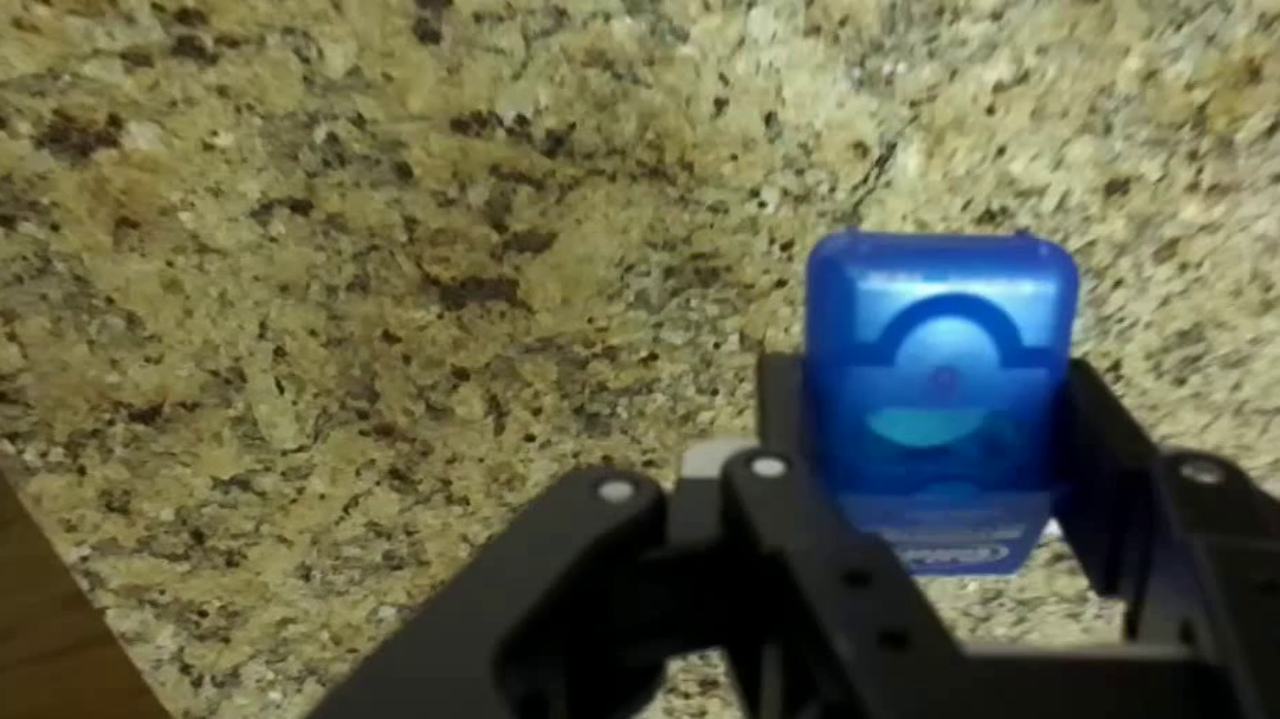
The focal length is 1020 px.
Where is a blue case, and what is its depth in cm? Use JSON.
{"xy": [937, 308], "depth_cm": 14.7}
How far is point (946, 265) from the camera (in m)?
0.147
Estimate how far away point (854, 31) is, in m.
0.341
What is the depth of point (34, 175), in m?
0.324
